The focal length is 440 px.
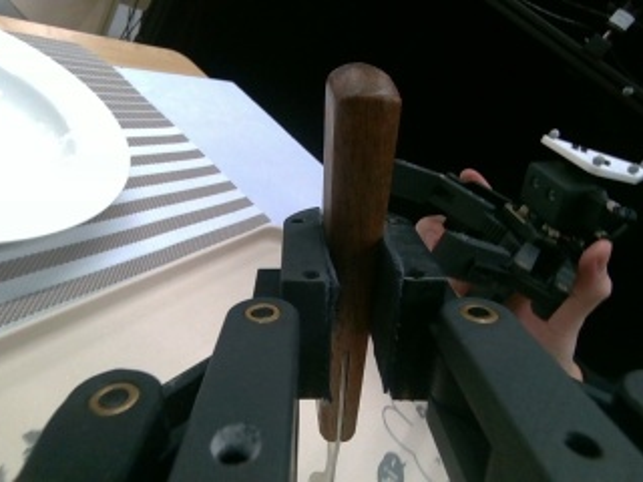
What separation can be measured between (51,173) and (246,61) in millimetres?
1101

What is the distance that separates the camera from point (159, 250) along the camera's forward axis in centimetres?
28.5

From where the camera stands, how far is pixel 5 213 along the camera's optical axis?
0.20 metres

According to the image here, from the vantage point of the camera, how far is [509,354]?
0.07 metres

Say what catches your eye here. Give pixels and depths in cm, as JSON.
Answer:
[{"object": "handle", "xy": [358, 211], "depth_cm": 8.8}]

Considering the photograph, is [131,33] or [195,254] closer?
[195,254]

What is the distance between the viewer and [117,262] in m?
0.26

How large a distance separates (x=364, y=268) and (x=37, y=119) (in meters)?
0.28

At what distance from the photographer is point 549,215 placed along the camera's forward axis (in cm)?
27.5

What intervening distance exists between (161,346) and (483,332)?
198mm

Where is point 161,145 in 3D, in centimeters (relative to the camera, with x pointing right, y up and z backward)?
(-14.2, 8.5, -38.0)

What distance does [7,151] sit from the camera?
0.26 m

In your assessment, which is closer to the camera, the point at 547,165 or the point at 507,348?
the point at 507,348

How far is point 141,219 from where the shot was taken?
295 millimetres

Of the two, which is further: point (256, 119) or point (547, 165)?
point (256, 119)

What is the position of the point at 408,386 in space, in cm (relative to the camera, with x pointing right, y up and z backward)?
(1.7, -2.9, -8.7)

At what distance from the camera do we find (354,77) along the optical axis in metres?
0.08

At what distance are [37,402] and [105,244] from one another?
0.11 metres
